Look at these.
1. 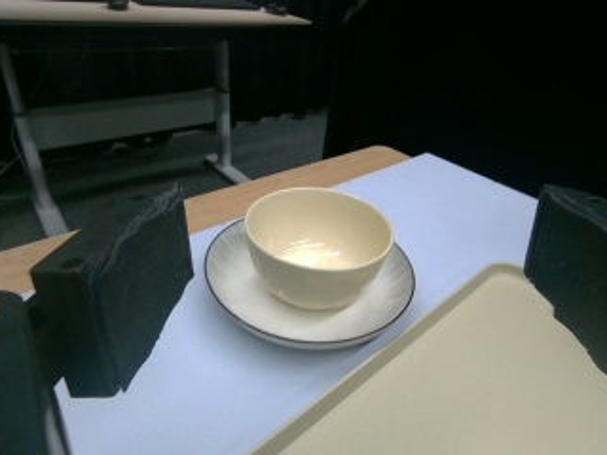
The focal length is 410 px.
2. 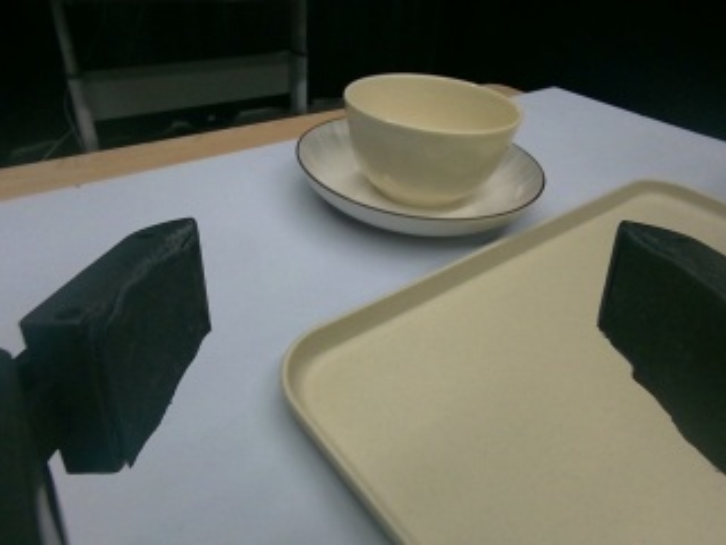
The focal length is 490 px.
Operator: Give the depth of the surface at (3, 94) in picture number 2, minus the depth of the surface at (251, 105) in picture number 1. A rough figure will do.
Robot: -1.1 metres
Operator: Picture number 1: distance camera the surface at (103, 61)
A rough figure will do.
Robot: ~1.9 metres
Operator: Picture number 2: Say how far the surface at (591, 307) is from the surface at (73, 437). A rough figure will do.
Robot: ~0.3 metres
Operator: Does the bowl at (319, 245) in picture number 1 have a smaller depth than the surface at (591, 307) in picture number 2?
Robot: no
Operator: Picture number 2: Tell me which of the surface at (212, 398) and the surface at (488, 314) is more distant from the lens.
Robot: the surface at (488, 314)
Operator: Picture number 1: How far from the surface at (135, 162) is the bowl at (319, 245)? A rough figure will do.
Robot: ~1.9 metres
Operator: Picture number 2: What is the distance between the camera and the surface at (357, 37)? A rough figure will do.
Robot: ~2.5 metres
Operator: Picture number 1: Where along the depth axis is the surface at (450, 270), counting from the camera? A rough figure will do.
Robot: ~0.4 metres
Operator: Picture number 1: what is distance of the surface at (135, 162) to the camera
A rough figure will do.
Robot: ~2.1 metres
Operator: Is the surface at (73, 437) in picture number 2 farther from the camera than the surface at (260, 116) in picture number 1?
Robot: no
